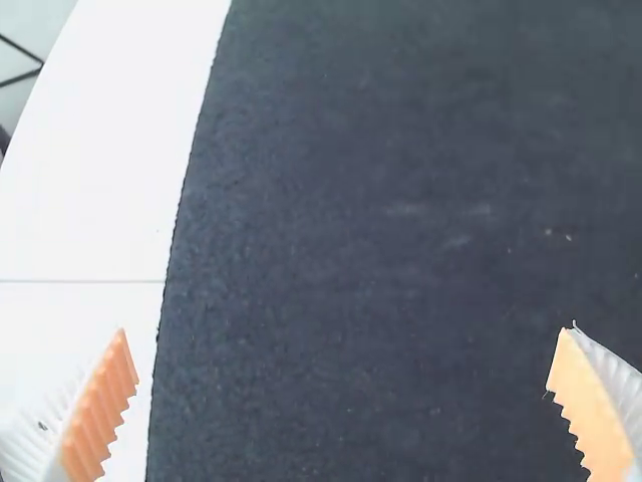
farther from viewpoint the surface at x=612, y=342 vs the surface at x=534, y=101 ... the surface at x=534, y=101
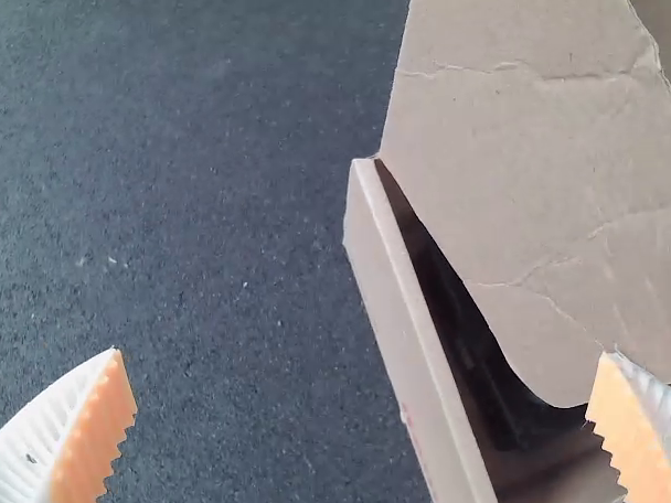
farther from viewpoint the surface at x=36, y=189 vs the surface at x=428, y=413 ... the surface at x=36, y=189
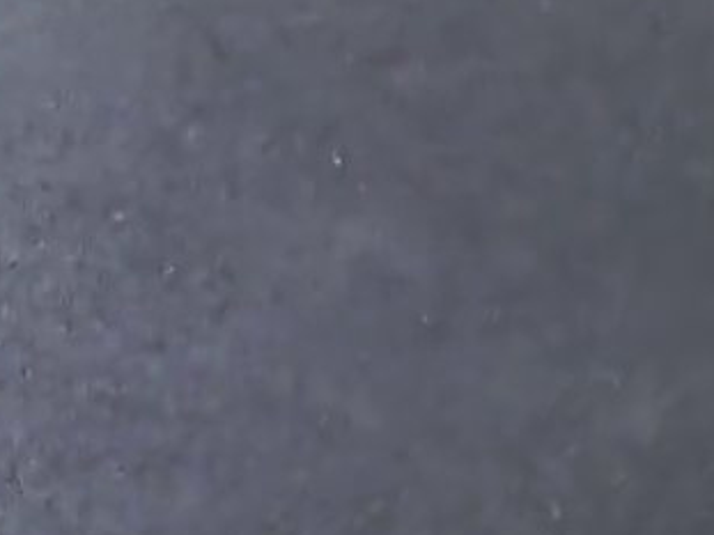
farther from viewpoint the surface at x=710, y=515 vs the surface at x=8, y=90 ... the surface at x=8, y=90
